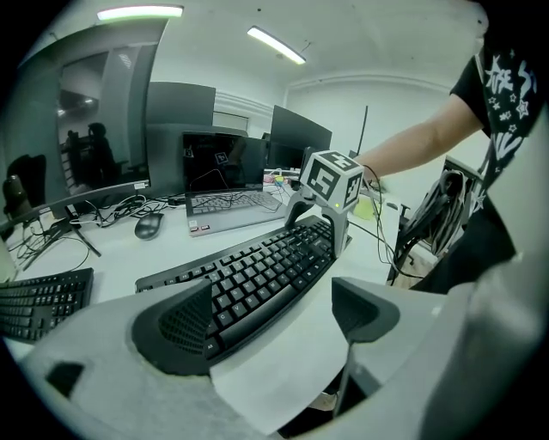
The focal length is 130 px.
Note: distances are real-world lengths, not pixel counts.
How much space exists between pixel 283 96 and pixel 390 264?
4.267 m

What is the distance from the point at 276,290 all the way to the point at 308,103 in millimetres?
3949

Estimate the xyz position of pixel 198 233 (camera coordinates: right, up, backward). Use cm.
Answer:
(-16.5, -2.9, -25.6)

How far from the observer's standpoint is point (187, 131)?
316mm

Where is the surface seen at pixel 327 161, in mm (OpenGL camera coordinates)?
(68, 75, -149)

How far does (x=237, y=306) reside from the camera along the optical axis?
0.137m

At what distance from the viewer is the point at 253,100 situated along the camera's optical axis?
2.304 m

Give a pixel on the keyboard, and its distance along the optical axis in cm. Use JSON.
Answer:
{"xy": [259, 279], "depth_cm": 17.4}

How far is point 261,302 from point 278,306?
2.2 cm

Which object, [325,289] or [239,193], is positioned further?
[239,193]

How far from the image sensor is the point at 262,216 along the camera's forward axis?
36.8 centimetres

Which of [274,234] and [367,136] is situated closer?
[274,234]

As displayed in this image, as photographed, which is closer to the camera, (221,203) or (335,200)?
(335,200)

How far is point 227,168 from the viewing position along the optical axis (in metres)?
0.440

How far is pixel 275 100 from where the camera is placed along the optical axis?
2664 mm

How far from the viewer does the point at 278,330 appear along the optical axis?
133mm

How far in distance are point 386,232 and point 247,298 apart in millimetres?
567

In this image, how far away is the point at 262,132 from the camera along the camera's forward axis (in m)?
3.354
